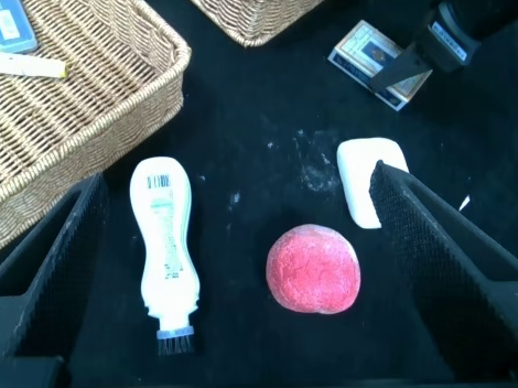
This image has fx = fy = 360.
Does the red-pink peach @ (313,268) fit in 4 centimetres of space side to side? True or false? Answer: False.
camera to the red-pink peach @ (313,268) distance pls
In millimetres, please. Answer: 243 millimetres.
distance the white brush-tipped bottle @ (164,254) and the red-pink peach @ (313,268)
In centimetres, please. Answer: 10.5 centimetres.
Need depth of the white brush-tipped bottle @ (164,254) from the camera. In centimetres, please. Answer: 26.0 centimetres.
